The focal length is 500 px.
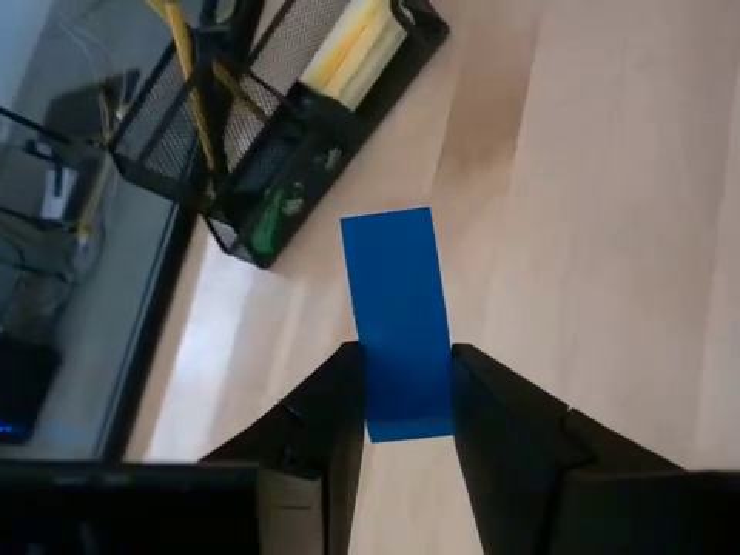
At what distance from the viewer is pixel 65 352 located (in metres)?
2.47

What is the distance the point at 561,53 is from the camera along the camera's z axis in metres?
0.27

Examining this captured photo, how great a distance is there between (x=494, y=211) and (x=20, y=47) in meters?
4.73

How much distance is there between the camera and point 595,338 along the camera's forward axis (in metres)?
0.22

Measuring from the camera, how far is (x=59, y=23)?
12.689 ft

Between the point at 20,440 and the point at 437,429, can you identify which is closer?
the point at 437,429

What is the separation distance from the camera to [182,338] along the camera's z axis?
0.40 meters

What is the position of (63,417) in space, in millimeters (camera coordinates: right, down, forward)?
(-1431, 652, 2285)

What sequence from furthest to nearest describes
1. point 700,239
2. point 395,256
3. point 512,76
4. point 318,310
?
point 318,310, point 512,76, point 700,239, point 395,256

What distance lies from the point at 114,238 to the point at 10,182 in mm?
1276

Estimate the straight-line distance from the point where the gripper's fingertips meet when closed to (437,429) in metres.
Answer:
0.01

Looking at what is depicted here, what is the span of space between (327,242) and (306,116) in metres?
0.08

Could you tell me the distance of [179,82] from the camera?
0.34 m

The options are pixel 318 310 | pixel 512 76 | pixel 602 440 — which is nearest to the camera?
pixel 602 440

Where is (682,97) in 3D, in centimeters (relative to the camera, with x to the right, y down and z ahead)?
(13.9, -8.0, 22.3)

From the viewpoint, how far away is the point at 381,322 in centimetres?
10.9

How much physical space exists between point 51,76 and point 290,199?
14.326ft

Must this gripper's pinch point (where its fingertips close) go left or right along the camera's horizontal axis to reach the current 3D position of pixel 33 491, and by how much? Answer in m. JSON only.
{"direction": "left", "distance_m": 0.032}

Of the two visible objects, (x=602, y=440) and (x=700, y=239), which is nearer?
(x=602, y=440)

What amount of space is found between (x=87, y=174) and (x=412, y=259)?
335.8 cm

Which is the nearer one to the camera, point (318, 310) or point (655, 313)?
point (655, 313)

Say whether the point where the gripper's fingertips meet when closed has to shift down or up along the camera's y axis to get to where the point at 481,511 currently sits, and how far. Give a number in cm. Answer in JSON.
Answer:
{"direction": "down", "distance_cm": 2.0}

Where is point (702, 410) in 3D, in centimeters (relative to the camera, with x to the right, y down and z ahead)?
(12.4, 5.0, 18.6)

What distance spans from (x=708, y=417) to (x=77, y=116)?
386.5cm

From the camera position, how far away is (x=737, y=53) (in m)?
0.21

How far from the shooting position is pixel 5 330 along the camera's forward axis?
104.63 inches

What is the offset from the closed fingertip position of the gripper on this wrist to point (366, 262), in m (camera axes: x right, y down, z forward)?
(-0.009, -0.023, 0.000)
